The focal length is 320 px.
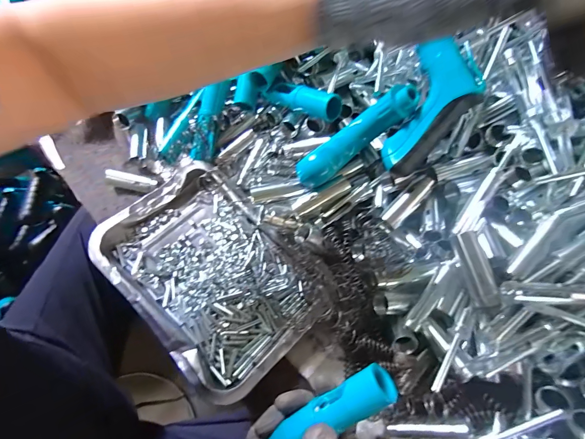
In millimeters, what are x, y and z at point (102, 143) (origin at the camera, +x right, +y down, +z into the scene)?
(-290, -115, 485)

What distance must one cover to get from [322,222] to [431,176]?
132 mm

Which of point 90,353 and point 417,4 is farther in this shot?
point 90,353

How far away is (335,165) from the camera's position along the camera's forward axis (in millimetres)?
352

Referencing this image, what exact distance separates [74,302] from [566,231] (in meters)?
0.679

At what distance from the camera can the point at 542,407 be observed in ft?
0.920

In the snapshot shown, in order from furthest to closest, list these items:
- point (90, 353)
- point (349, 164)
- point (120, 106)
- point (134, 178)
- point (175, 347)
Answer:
point (90, 353) > point (134, 178) > point (349, 164) > point (175, 347) > point (120, 106)

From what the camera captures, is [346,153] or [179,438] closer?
[346,153]

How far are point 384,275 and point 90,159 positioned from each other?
442 mm

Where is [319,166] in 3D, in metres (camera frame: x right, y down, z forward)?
(0.029, -0.058, 0.348)

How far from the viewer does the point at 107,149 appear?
48.0cm

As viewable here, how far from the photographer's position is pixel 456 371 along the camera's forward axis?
291 millimetres

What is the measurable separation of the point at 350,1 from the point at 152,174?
1.221 ft

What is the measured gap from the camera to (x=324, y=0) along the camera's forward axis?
176 millimetres

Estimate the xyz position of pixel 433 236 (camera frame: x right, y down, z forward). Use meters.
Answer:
(0.151, 0.018, 0.341)

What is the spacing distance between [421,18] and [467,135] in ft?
0.714

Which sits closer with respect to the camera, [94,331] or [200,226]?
[200,226]

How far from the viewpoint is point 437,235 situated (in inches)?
13.37

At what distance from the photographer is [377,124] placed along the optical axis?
0.334 metres

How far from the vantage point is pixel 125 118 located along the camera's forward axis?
45.5 cm

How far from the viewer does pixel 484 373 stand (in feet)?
0.863

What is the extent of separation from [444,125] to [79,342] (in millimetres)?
615

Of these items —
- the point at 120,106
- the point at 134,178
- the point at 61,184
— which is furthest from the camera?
the point at 61,184
